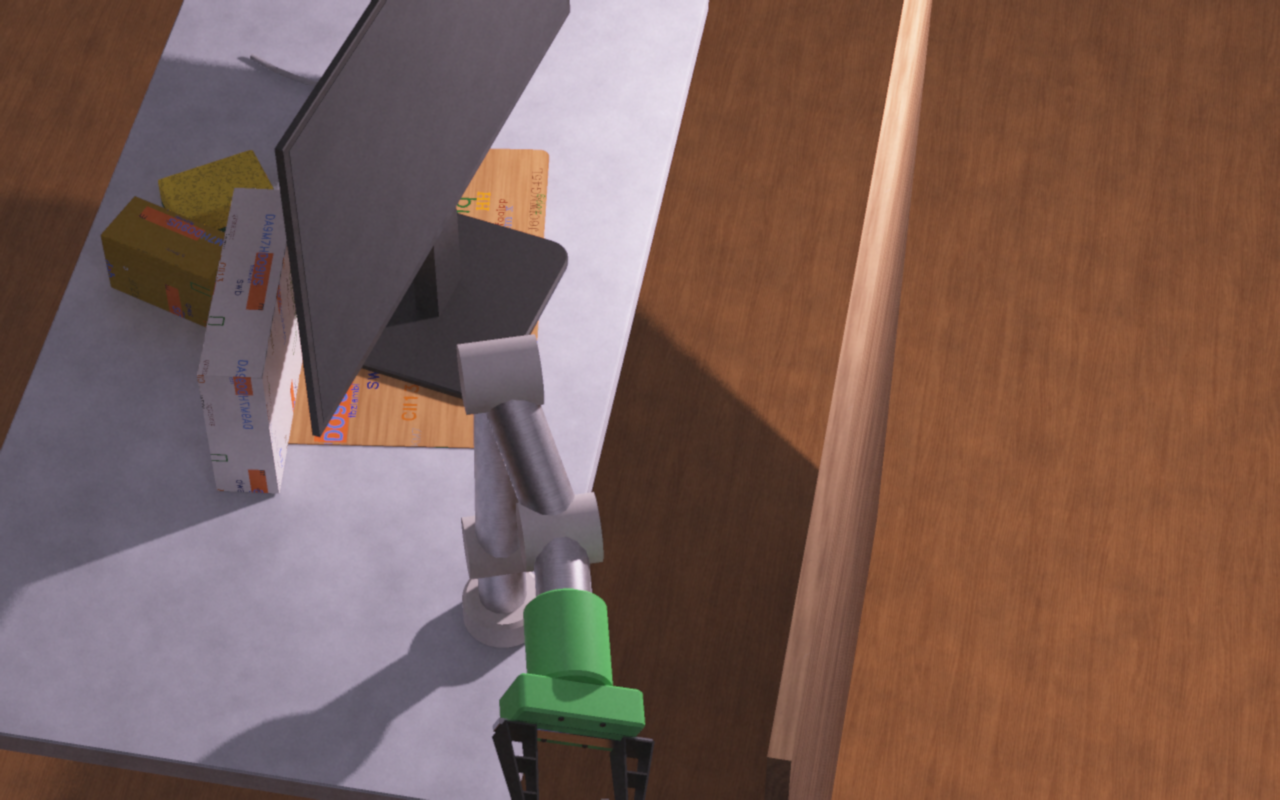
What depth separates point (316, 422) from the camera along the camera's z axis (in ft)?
8.715

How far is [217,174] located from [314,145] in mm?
598

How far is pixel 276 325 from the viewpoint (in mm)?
2741

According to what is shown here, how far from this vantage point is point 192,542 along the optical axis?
9.093 feet

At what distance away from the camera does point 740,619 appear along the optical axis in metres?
3.836

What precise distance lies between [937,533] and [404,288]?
133.2 centimetres

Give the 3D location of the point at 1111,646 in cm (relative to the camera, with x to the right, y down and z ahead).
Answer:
(60.5, 31.6, 381.0)

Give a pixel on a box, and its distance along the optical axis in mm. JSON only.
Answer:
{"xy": [163, 259], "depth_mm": 2891}

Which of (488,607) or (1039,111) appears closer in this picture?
(488,607)

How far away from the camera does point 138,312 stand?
2.953 meters

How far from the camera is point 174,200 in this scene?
300.1cm

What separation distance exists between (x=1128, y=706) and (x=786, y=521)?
20.25 inches

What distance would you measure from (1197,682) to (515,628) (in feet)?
4.539

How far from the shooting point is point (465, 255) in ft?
9.797

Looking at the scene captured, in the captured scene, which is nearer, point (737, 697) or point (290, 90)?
point (290, 90)

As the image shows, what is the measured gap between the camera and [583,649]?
225.9 cm

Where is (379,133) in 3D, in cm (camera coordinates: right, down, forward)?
(-22.7, -23.2, 258.9)

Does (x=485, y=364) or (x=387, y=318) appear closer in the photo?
(x=485, y=364)
